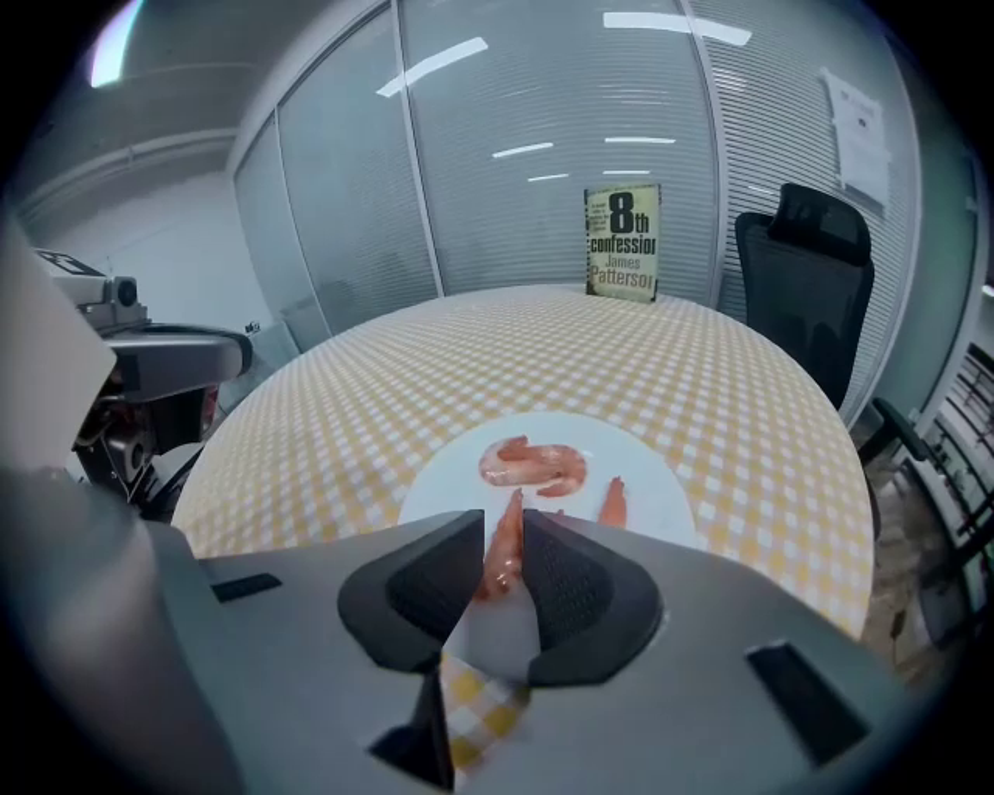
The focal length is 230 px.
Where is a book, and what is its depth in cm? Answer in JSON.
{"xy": [622, 241], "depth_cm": 41.1}
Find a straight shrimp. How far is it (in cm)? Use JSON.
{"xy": [614, 502], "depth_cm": 11.0}
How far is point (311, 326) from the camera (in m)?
1.548
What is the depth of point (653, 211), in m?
0.331
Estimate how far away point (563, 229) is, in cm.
69.6
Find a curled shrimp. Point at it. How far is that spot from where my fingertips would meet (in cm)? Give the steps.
Where the fingertips would meet: at (483, 506), depth: about 10.7 cm
Curled shrimp: at (536, 461), depth: about 14.0 cm
Ahead = object depth - fingertip depth = 14.0 - 10.7 = 3.3 cm
Right of the fingertips: about 3.1 cm
Down from the fingertips: about -1.3 cm
Total distance = sqrt(ahead^2 + right^2 + down^2) = sqrt(3.3^2 + 3.1^2 + (-1.3)^2) = 4.7 cm
